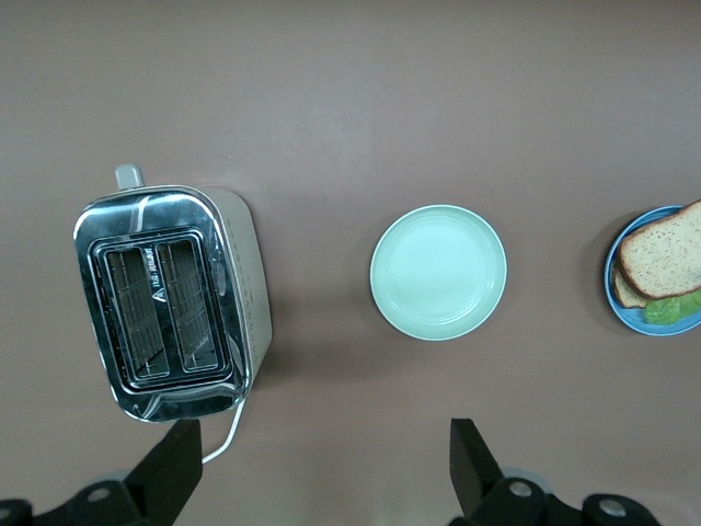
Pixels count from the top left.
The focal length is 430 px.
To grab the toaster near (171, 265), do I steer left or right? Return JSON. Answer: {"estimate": "left"}
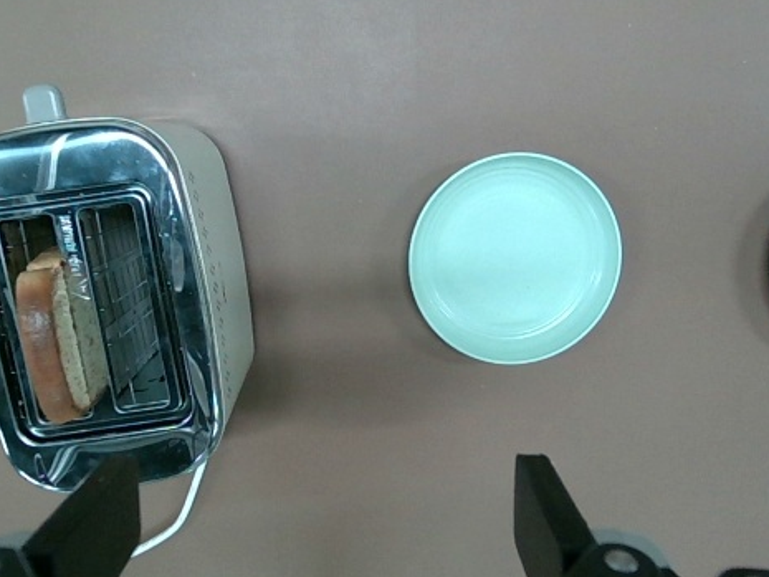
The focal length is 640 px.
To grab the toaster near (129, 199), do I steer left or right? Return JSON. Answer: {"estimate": "left"}
